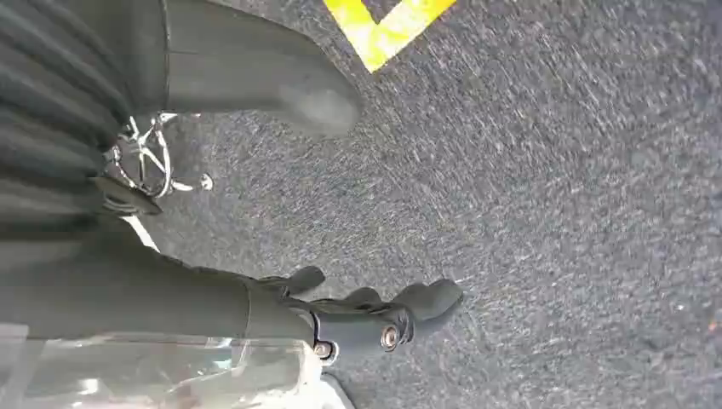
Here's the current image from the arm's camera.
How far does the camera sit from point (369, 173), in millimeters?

772

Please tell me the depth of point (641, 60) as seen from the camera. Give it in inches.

19.3

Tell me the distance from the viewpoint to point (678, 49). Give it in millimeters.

470

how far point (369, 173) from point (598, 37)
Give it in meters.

0.441

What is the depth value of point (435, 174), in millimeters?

698

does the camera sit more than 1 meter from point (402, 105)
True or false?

False.

